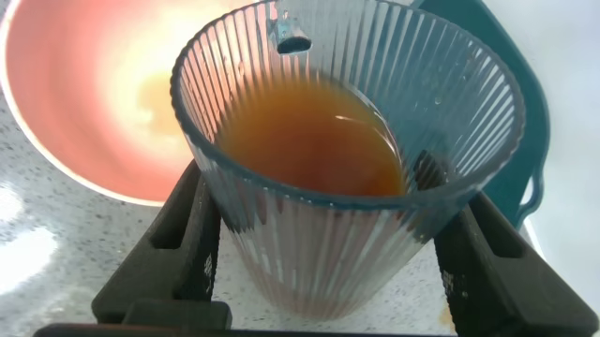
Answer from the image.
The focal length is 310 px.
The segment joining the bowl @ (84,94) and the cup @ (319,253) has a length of 19 cm.
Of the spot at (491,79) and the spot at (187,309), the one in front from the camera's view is the spot at (187,309).
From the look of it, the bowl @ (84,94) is 18 cm from the camera.
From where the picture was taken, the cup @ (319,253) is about 7 cm away.
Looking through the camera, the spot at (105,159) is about 18 cm away.
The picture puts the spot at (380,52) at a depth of 12 cm.
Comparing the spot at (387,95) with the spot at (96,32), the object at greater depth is the spot at (96,32).
